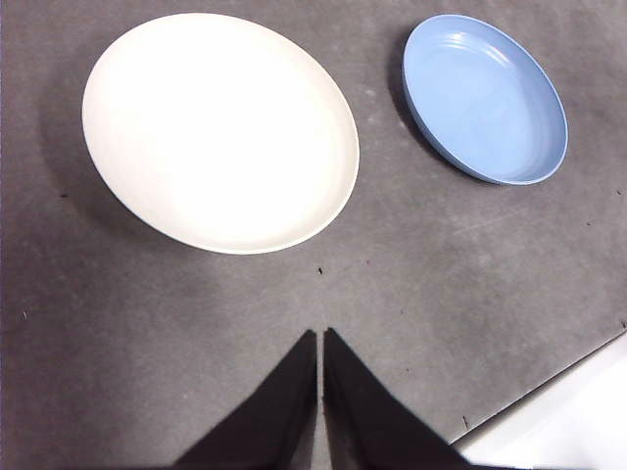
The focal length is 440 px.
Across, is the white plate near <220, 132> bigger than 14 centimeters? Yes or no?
Yes
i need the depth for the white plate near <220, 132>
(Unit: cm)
About 35.0 centimeters from the camera.
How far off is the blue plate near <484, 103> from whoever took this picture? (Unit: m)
0.481 meters.
